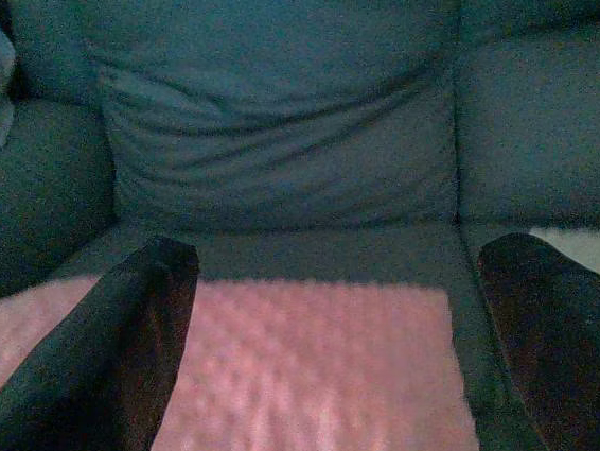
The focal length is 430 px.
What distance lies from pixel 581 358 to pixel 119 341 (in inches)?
2.77

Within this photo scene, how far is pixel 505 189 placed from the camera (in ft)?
1.704

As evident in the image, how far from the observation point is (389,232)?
53.5 cm

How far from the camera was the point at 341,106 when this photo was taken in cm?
51.6

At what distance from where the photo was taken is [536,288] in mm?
76

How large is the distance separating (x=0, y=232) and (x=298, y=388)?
42.5 cm

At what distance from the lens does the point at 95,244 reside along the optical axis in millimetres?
582

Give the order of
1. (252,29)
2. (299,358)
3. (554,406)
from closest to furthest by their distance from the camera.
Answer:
(554,406) < (299,358) < (252,29)

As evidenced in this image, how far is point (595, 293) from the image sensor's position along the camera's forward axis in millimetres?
69

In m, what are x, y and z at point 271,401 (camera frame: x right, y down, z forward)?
(-0.017, 0.107, 0.258)

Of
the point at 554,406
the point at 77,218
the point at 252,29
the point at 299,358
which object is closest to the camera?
the point at 554,406

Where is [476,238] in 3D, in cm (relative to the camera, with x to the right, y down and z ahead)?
(21.6, 1.6, 51.5)

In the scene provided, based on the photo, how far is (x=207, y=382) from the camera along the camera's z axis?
10.86 inches

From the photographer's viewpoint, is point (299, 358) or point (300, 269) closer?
point (299, 358)

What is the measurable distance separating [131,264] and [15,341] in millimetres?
317

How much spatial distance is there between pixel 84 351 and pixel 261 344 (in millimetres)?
245

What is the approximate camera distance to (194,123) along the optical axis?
536mm

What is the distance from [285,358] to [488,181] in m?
0.373

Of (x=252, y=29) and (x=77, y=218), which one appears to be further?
(x=77, y=218)

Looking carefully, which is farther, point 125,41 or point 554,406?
point 125,41

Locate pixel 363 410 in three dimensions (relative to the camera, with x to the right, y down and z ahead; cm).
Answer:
(3.7, 10.8, 24.7)

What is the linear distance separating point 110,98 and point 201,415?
464mm

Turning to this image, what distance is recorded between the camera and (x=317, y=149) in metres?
0.532
